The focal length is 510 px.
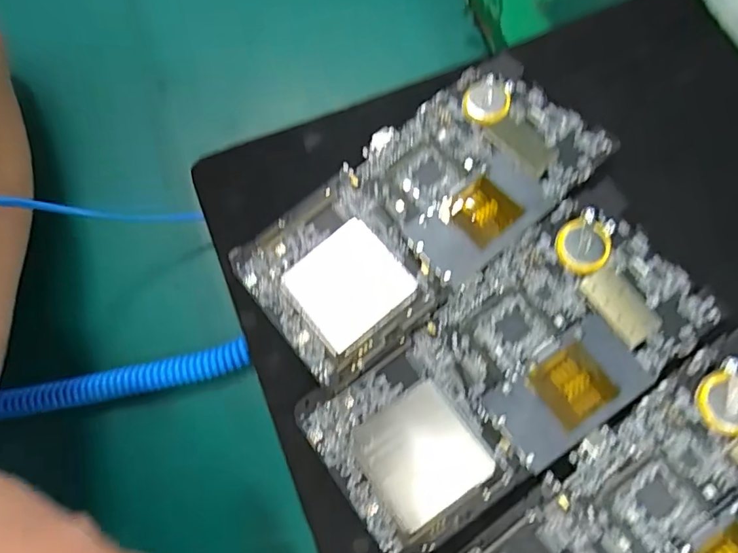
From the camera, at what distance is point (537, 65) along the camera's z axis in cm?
22.4

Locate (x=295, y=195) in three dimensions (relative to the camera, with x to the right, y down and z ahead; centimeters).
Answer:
(-3.2, -3.5, 21.9)

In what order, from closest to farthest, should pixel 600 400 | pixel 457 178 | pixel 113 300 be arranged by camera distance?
pixel 600 400 < pixel 457 178 < pixel 113 300

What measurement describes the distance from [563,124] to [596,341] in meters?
0.092

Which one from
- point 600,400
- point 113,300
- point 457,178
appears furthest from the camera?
point 113,300

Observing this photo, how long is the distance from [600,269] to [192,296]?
0.188m

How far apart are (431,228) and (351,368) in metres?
0.064

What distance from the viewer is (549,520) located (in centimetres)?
18.5

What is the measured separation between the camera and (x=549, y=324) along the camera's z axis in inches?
7.82

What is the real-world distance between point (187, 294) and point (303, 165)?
0.295ft

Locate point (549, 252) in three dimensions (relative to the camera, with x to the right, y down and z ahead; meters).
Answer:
(0.072, -0.010, 0.203)

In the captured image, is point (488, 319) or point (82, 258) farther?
point (82, 258)

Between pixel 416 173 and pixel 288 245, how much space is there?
6.3 centimetres

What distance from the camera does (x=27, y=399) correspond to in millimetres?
217

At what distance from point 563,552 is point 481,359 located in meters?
0.072

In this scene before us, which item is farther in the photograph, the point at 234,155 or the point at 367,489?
the point at 234,155

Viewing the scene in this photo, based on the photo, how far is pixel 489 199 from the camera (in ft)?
0.681

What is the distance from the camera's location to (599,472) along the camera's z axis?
0.186 m

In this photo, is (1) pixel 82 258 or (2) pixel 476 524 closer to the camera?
(2) pixel 476 524

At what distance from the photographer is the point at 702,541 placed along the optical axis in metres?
0.175

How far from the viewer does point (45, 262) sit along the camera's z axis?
0.230 meters

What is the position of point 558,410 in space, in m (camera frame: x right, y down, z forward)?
(0.071, 0.050, 0.191)

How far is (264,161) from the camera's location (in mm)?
227
